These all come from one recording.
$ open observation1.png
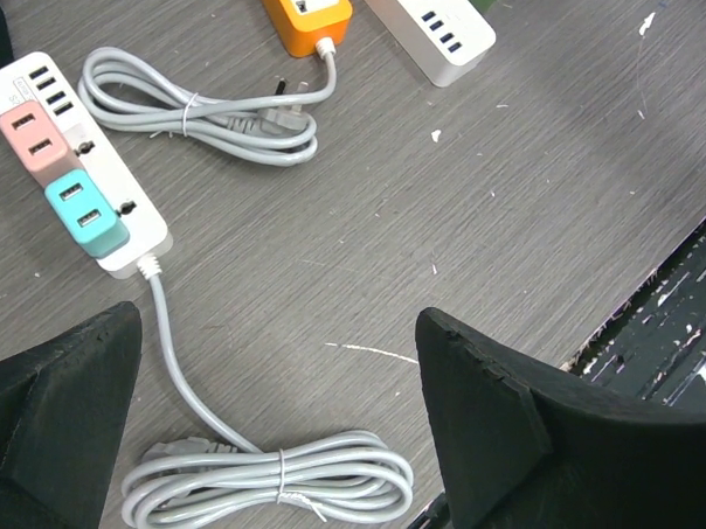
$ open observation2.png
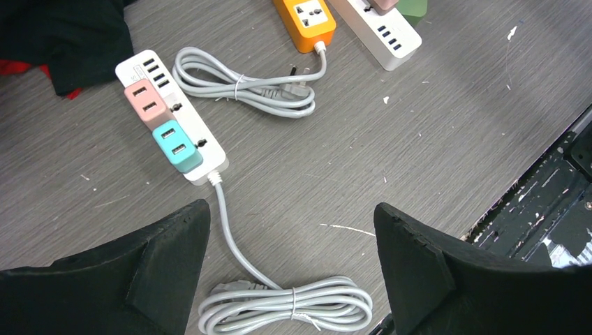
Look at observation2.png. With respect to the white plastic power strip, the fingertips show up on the right side of the frame.
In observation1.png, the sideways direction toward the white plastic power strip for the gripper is left.
